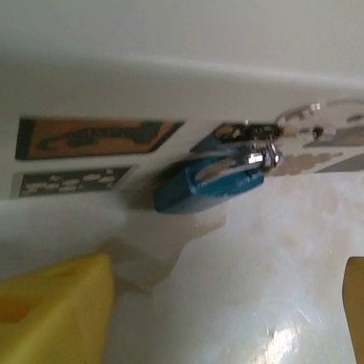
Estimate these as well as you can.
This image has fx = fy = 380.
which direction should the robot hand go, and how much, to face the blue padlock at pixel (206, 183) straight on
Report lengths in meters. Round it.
left: 0.01m, up: 0.02m
